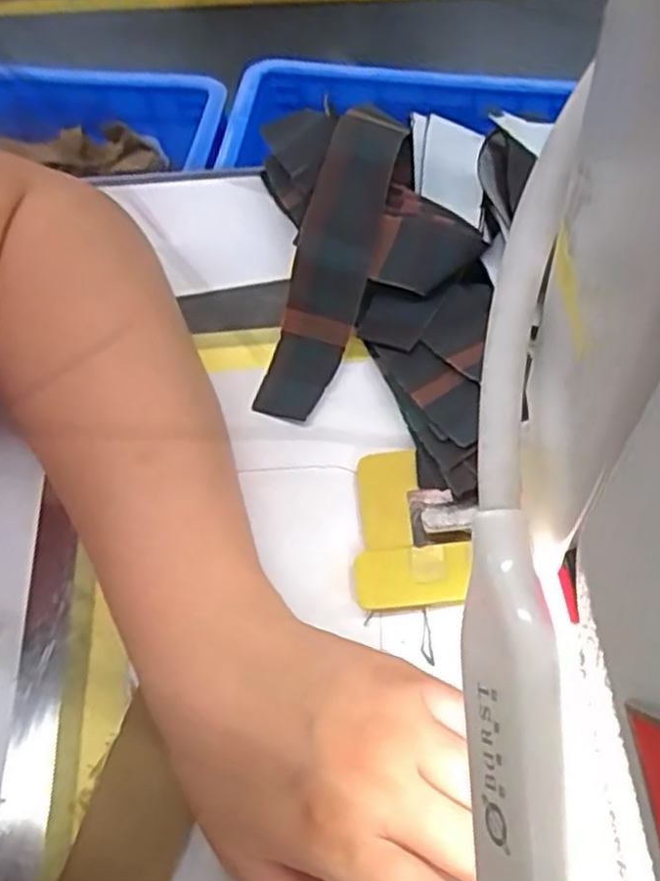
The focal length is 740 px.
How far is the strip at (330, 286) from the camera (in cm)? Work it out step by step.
Opposite edges: (348, 109), (306, 420)
True size: about 14.8 cm
Size in the image = sqrt((348 - 306)^2 + (420 - 109)^2) = 314 px
Depth = focal length * true size / size in the image = 740 * 14.8 / 314 = 34.9 cm
